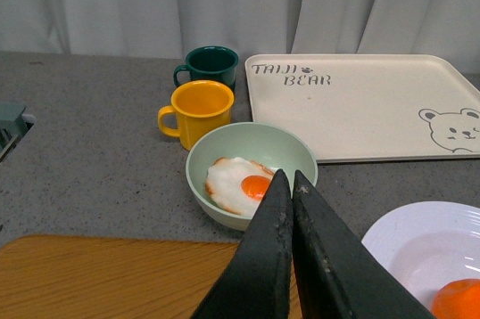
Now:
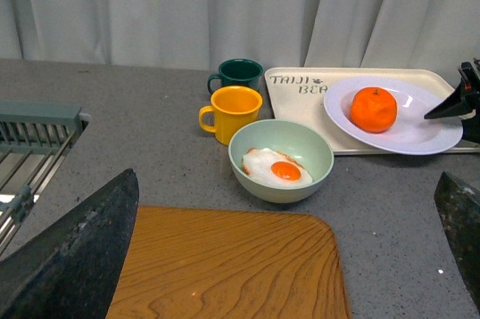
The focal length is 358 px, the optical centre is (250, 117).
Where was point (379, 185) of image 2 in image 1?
[375, 201]
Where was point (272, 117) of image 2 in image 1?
[249, 115]
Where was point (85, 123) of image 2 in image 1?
[29, 125]
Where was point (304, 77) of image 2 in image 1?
[291, 65]
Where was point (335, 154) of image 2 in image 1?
[320, 163]
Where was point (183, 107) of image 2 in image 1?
[146, 104]
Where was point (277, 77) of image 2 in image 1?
[259, 65]
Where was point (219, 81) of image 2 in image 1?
[187, 74]
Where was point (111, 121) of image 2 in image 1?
[59, 123]
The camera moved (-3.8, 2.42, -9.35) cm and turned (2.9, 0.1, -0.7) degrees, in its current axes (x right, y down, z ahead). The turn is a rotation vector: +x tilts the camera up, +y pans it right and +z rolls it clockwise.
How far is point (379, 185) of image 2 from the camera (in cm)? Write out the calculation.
Same point in image 1: (375, 201)
Lens distortion: small
Corrected for the turn = (375, 201) rotated by (-2.9, -0.1, 0.7) degrees = (375, 222)
Shift in y = 222 - 185 = 37 px
Pixels from centre = 222 - 117 = 105 px
Depth = (focal length * move down - pixels from centre * move ahead) / shift = (358 * 2.42 - 105 * (-9.35)) / 37 = (866.36 - (-981.75)) / 37 = 1848.11 / 37 = 49.9 cm
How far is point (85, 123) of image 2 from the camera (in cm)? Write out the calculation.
Same point in image 1: (29, 125)
Lens distortion: small
Corrected for the turn = (29, 125) rotated by (-2.9, -0.1, 0.7) degrees = (27, 140)
Shift in x = 27 - 85 = -58 px
Pixels from centre = 27 - 250 = -223 px
Depth = (focal length * move right - pixels from centre * move ahead) / shift = (358 * (-3.8) - (-223) * (-9.35)) / (-58) = (-1360.4 - 2085.05) / (-58) = -3445.45 / (-58) = 59.4 cm
